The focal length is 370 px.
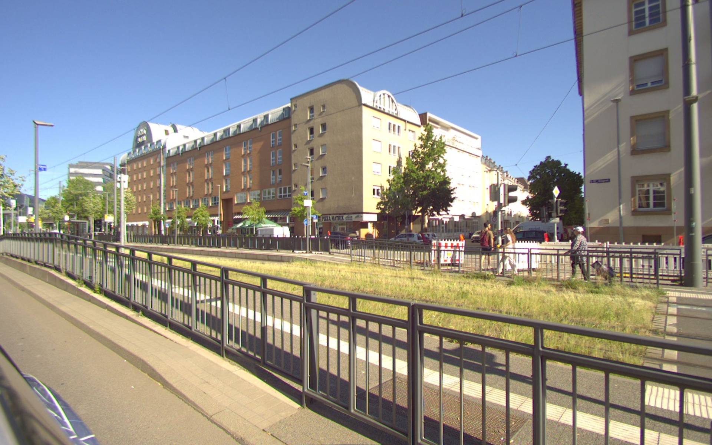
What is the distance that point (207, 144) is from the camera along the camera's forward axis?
69285 mm

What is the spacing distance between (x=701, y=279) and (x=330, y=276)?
388 inches

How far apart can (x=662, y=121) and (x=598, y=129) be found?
9.11 ft

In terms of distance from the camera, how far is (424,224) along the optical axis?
56030 mm

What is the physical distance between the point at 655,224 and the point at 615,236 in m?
1.78

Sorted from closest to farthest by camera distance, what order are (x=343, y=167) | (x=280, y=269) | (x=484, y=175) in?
(x=280, y=269) < (x=343, y=167) < (x=484, y=175)

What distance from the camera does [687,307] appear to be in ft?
23.2

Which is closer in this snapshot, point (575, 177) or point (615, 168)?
point (615, 168)

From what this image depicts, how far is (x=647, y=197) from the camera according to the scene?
23223mm

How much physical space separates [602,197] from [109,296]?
76.1 feet

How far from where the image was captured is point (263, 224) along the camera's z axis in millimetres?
49029

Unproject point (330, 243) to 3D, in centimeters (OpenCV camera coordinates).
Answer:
(-97, 109, 1844)

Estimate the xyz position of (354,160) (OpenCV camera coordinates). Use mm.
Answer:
(455, -7059, 43754)

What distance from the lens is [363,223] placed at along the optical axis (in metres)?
45.2

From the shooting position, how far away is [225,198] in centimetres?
6458

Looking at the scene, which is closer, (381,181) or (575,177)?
(381,181)

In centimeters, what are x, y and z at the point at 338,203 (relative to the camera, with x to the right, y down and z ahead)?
(-145, -210, 4540)

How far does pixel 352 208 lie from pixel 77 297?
37.1m

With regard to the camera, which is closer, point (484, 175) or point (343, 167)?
point (343, 167)

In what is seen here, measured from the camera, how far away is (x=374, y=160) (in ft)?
146

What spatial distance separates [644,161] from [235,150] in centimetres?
5633

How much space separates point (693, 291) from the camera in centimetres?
878

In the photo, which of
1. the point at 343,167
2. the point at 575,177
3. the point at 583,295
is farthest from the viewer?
the point at 575,177
